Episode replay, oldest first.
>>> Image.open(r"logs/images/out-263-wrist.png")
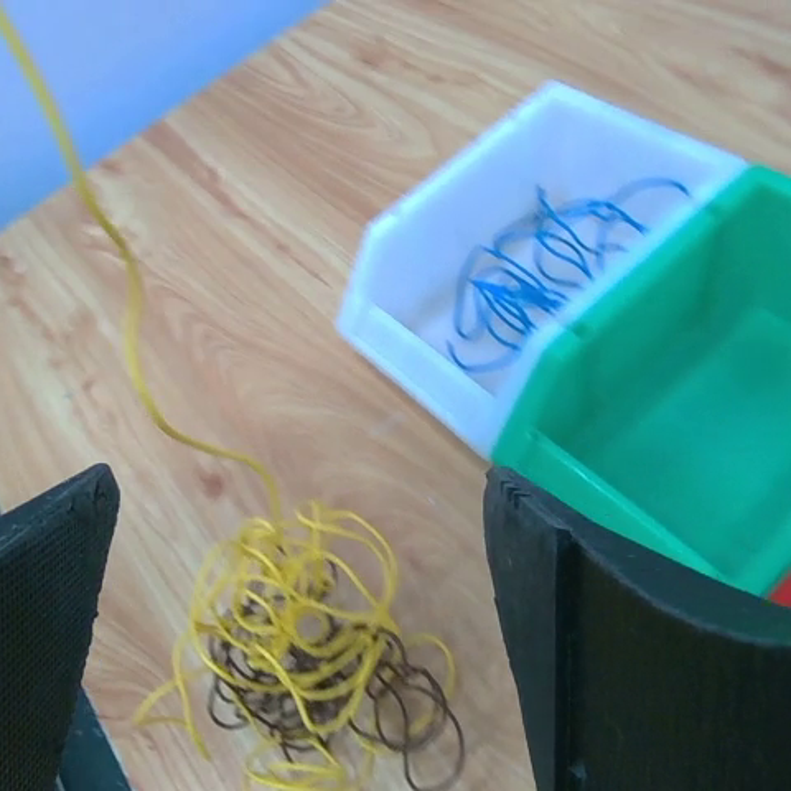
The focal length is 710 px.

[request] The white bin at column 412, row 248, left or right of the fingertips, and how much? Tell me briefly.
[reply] 0.051 m right, more or less.
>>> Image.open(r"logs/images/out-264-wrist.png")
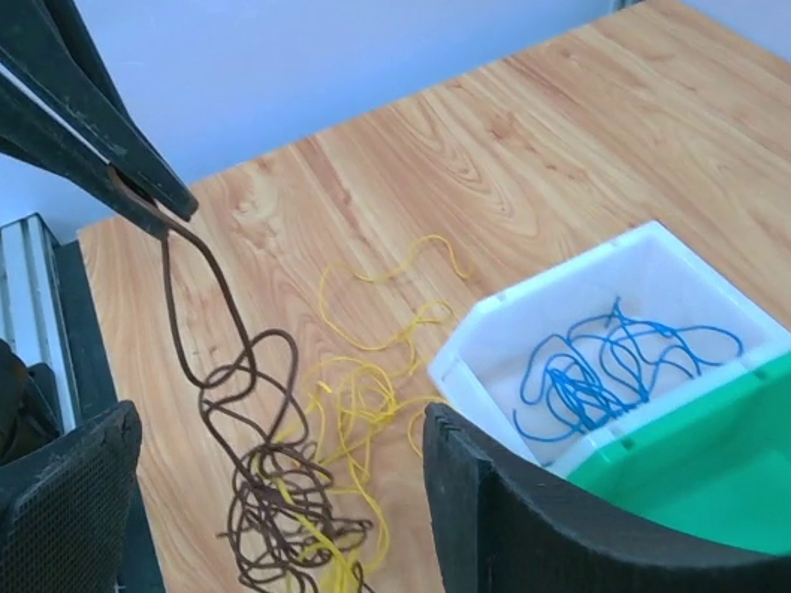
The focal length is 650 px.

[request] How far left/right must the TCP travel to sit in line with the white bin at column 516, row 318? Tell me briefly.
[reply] Should be 0.147 m right.
